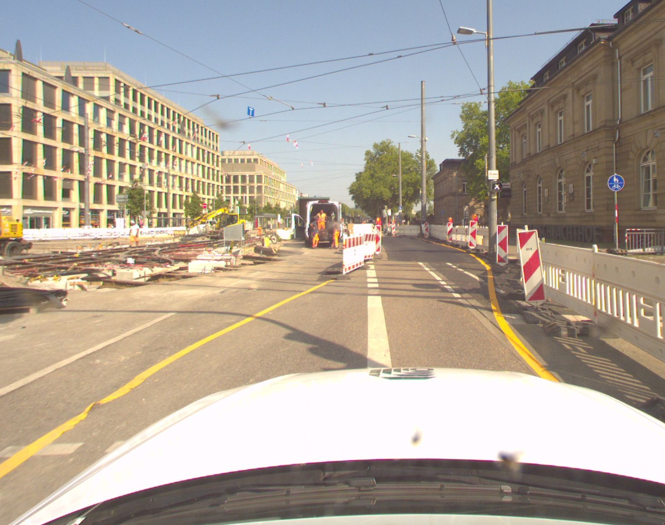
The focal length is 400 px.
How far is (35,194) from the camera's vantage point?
51.9m

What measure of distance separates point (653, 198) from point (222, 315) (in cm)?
1864

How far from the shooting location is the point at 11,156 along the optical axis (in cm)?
4893

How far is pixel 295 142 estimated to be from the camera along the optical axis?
68.4ft

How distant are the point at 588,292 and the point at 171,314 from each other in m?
6.25

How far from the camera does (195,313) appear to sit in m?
6.89

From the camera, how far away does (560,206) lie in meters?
23.8

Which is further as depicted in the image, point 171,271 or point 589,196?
point 589,196

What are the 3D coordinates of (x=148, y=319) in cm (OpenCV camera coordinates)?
(-265, 80, 660)

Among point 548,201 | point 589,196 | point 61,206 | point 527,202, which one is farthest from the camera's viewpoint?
point 61,206

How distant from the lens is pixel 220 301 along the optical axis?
7954 millimetres

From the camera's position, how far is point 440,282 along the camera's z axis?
29.1 feet

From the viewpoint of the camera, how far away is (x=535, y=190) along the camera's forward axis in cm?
2673

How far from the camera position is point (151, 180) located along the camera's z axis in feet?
248

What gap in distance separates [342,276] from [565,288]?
18.3 feet

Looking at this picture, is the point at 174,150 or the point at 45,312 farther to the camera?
the point at 174,150

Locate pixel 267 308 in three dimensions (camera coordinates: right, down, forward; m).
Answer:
(-1.02, 0.73, 7.06)

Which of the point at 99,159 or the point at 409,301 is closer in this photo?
the point at 409,301

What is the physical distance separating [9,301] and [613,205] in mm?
22098

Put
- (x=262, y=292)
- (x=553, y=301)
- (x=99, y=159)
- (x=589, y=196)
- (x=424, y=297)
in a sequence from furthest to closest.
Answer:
(x=99, y=159) > (x=589, y=196) > (x=262, y=292) > (x=424, y=297) > (x=553, y=301)

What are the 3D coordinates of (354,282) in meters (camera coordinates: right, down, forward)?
(0.59, 0.44, 9.39)

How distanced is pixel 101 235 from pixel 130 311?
39011 millimetres

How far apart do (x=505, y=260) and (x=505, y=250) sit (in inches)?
10.9
